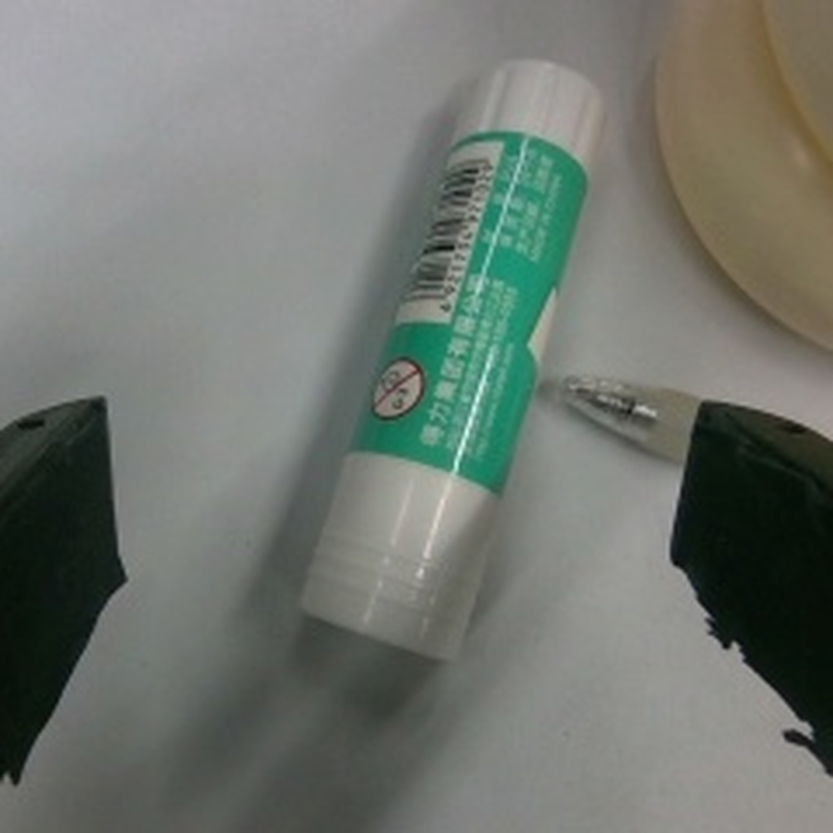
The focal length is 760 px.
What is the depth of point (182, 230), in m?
0.139
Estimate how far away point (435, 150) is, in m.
0.145
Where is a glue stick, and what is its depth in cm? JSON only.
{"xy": [425, 470], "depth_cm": 10.8}
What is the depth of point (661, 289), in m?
0.141
